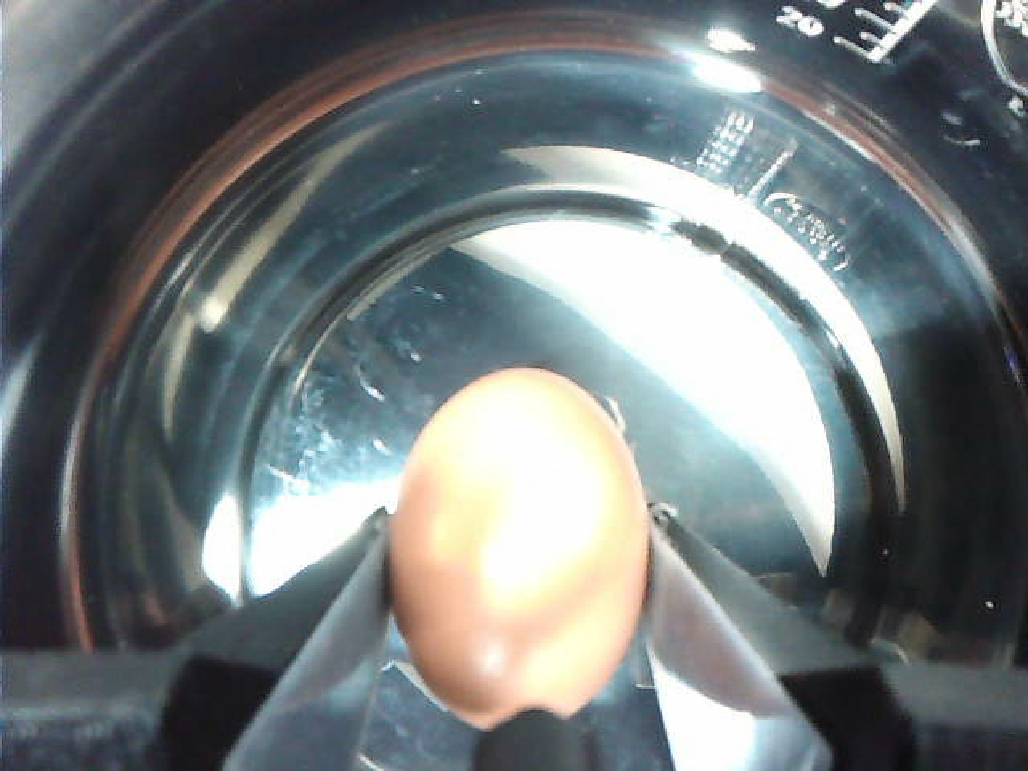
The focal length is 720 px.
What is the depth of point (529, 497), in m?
0.10
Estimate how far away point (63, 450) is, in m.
0.12
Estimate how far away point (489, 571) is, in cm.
10.0
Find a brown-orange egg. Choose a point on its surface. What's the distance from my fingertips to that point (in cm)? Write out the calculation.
Where the fingertips would meet: at (526, 522), depth ≈ 13.4 cm
Brown-orange egg: at (518, 538), depth ≈ 10.1 cm
Forward = object depth - fingertip depth = 10.1 - 13.4 = -3.3 cm
Right of the fingertips ≈ -0.1 cm
Down from the fingertips ≈ -0.4 cm
Total distance = √(forward² + right² + down²) = √((-3.3)² + (-0.1)² + (-0.4)²) = 3.3 cm
